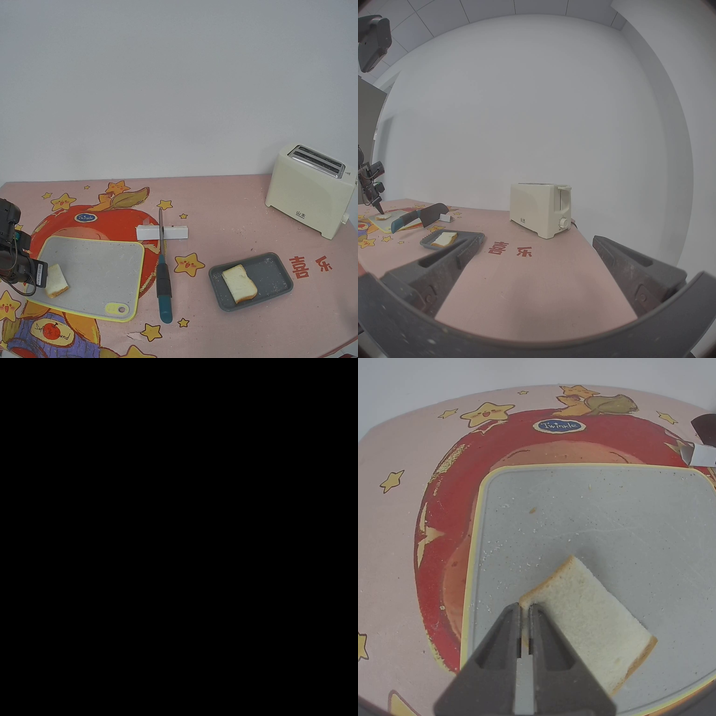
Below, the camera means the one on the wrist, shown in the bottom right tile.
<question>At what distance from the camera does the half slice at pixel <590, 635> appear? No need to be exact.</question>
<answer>About 9 cm.</answer>
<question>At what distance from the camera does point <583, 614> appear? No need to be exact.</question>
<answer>About 9 cm.</answer>
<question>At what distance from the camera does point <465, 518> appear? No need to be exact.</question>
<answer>About 13 cm.</answer>
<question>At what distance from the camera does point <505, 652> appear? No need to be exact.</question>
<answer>About 6 cm.</answer>
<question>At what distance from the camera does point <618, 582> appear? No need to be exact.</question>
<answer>About 10 cm.</answer>
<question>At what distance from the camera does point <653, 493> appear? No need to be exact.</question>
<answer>About 14 cm.</answer>
